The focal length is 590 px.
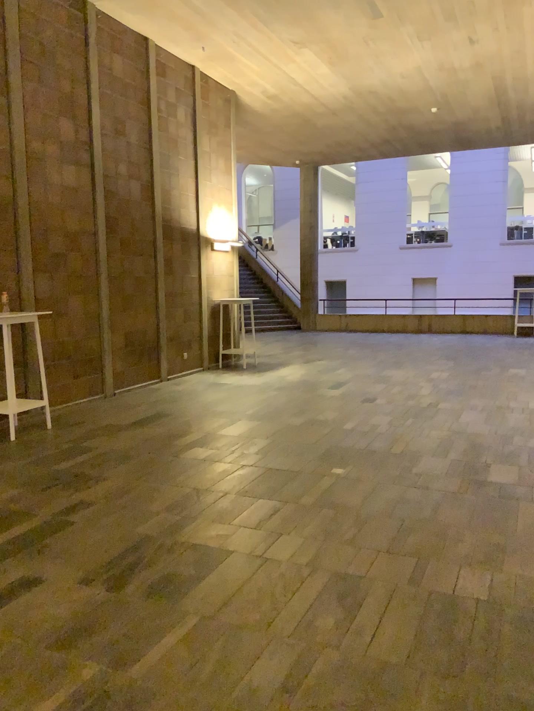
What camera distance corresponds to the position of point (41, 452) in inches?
194

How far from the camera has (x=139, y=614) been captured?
8.47 feet

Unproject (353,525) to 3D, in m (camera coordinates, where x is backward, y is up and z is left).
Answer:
(-3.47, -1.04, -0.51)

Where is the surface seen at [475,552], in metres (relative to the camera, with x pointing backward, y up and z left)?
(-3.11, -1.08, -1.10)

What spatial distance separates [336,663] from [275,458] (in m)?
2.56

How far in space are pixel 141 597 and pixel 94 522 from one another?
976mm

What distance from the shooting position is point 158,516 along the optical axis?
143 inches

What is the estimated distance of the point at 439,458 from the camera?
4.60 metres

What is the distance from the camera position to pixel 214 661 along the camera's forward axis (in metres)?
2.25

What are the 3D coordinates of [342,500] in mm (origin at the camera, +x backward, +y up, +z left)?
(-3857, -994, -497)

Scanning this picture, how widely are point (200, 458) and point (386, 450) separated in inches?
60.0

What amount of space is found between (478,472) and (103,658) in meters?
2.96

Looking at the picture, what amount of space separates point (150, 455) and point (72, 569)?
1894 millimetres

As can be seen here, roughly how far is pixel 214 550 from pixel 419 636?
1205mm

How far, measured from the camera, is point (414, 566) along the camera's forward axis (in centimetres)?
297

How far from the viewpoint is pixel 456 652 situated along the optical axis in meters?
2.28

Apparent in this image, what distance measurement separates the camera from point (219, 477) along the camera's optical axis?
434 cm

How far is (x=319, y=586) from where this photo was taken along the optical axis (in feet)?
9.20
